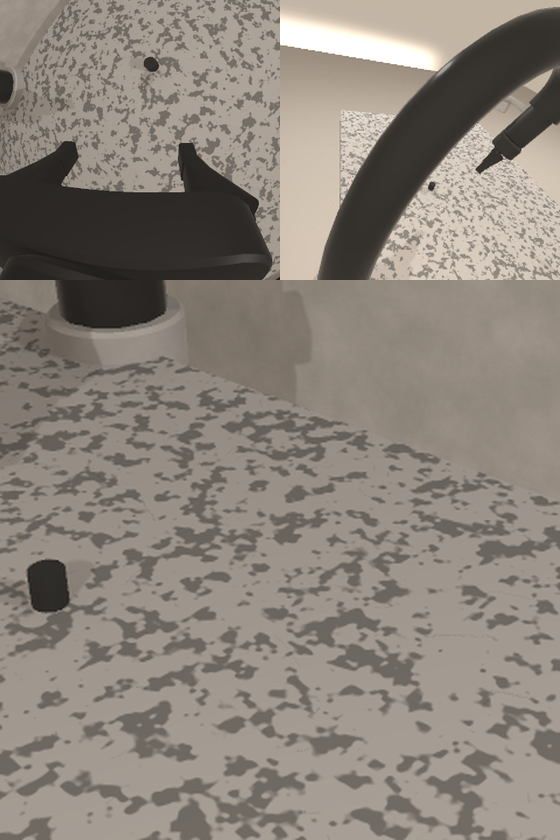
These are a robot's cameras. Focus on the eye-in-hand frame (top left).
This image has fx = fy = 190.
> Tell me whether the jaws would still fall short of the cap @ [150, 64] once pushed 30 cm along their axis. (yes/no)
no
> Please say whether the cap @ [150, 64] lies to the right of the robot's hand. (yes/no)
yes
